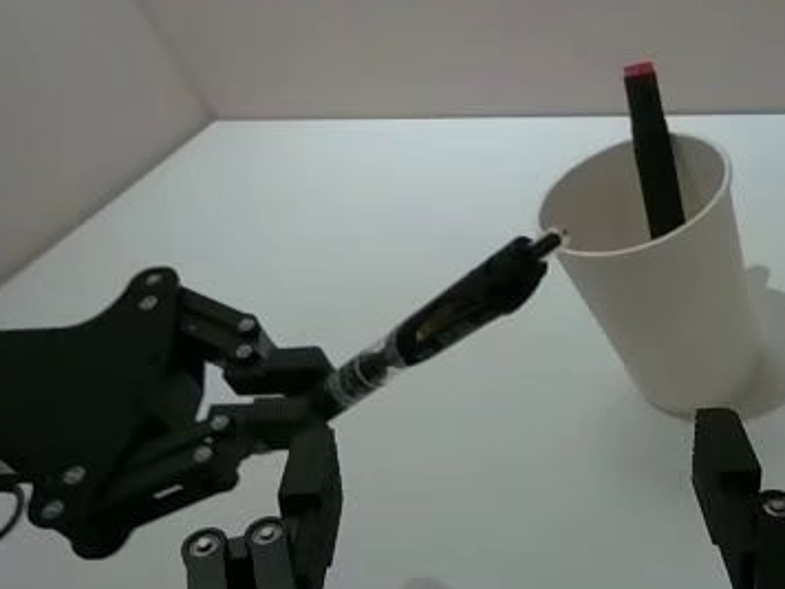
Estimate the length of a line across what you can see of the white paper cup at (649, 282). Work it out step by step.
True span ≈ 12.4 cm
Edge pixels: (626, 141), (671, 411)
Span in the image = √((671 - 626)² + (411 - 141)²) = 274 px
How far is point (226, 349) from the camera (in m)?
0.28
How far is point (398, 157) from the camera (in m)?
0.71
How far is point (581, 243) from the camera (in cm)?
41.3
